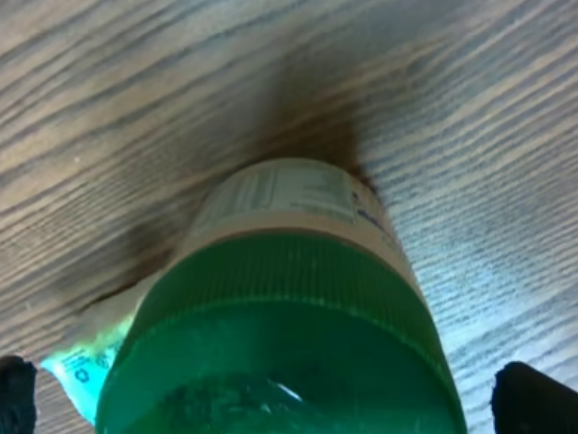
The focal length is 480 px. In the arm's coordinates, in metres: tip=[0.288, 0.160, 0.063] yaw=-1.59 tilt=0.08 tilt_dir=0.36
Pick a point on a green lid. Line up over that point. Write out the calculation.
Green lid: at (281, 378)
Spot straight below the gripper: (274, 384)
Gap right in the image ≈ 0.002 m
Gap up in the image ≈ 0.014 m
Image right, in the arm's axes = (cos(yaw), sin(yaw)) = (cos(-1.59), sin(-1.59)) = (-0.019, -1.000)
Image up, in the arm's axes = (-sin(yaw), cos(yaw)) = (1.000, -0.019)
Move = gap right × image right + gap up × image up = 0.002 × (-0.019, -1.000) + 0.014 × (1.000, -0.019) = (0.014, -0.002) m
Target = tip + move = (0.288, 0.160) + (0.014, -0.002) = (0.302, 0.158) m
Distance to move = √(0.014² + (-0.002)²) = 0.014 m
Lined up before moving (within 0.02 m)? 0.014 < 0.02, so yes
